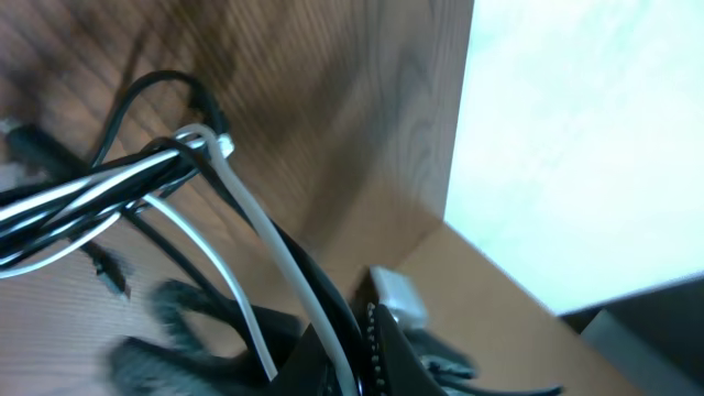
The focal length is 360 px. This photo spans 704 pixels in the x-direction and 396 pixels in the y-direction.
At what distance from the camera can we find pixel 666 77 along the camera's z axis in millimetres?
283

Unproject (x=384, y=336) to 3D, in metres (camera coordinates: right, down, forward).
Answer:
(0.006, 0.028, 0.073)

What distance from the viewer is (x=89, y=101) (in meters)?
0.180

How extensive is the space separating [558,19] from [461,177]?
0.413 meters

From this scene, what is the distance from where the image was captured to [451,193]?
2.643 feet

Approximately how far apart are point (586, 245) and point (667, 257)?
11.7 centimetres

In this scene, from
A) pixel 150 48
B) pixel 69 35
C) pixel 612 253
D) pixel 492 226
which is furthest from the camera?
pixel 492 226

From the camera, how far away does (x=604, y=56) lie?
0.307 metres

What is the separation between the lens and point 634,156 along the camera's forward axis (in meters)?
0.361

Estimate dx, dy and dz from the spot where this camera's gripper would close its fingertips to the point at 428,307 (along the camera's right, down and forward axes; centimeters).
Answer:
(19.0, 24.6, 82.0)

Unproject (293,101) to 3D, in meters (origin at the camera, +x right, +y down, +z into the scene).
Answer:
(-0.049, -0.076, 0.282)

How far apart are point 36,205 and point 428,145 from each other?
1.605 feet

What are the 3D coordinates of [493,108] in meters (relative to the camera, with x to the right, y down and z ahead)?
(0.186, -0.121, 0.477)

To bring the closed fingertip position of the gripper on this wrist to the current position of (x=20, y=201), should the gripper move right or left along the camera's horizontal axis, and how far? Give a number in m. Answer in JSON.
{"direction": "left", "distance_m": 0.108}

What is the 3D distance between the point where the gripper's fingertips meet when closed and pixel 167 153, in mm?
95

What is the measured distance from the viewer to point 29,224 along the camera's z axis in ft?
0.387

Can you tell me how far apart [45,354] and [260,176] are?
0.214m

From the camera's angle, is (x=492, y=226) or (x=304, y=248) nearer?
(x=304, y=248)

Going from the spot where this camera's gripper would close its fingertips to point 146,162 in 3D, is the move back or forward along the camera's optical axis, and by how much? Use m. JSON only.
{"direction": "forward", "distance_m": 0.036}

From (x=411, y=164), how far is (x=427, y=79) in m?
0.165

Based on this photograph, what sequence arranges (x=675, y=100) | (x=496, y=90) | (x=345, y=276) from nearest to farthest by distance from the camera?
(x=675, y=100)
(x=496, y=90)
(x=345, y=276)

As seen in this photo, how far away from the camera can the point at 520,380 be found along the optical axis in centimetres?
82.6

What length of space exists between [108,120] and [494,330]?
908mm

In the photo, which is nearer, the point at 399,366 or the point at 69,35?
the point at 399,366

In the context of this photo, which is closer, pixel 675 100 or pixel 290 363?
pixel 290 363

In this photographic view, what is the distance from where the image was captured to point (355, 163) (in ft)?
1.382

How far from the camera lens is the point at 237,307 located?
183 mm
